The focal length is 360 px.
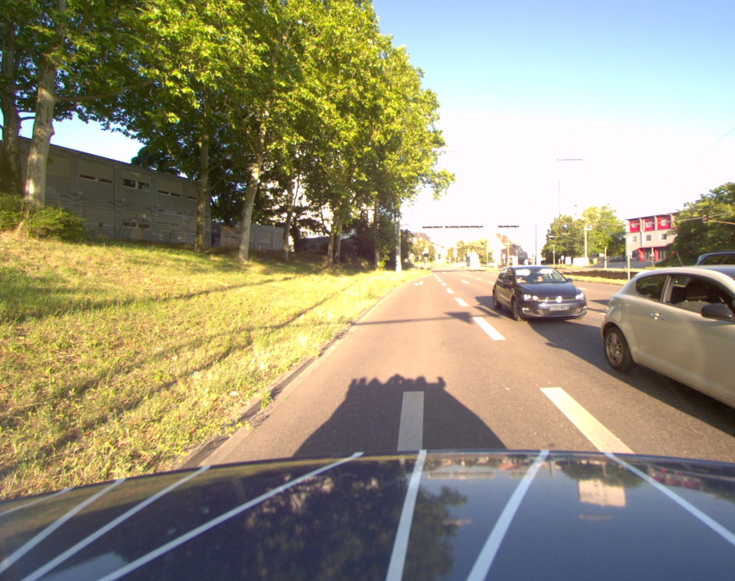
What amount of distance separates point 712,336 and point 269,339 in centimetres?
787

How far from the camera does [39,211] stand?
12.6m

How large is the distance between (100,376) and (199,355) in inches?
67.2

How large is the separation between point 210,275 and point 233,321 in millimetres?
6736

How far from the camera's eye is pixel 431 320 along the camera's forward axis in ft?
34.9

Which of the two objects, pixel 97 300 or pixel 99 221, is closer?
pixel 97 300

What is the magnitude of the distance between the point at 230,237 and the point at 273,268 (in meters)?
13.9

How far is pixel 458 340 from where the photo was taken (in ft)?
25.3

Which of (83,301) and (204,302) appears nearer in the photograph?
(83,301)

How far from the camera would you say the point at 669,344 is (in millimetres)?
3319

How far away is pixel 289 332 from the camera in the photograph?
28.0ft

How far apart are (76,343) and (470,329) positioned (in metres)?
7.43

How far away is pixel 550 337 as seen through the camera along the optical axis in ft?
24.6

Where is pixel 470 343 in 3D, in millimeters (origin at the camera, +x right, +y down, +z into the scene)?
(2239, 1110, 7431)

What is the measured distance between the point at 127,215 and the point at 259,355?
27.1 m

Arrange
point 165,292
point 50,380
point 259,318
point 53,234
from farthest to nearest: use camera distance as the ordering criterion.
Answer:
point 53,234
point 165,292
point 259,318
point 50,380

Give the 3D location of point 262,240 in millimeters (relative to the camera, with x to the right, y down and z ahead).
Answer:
(-10617, -5372, 40361)

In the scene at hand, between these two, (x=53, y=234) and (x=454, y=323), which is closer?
(x=454, y=323)

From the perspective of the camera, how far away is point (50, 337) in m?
6.37

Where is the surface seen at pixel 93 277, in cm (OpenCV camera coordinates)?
(-695, -39, 1069)

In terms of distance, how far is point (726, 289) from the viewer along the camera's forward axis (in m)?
2.99

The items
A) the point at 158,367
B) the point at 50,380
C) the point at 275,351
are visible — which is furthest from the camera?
the point at 275,351

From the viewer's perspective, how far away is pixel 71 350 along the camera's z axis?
6207 millimetres
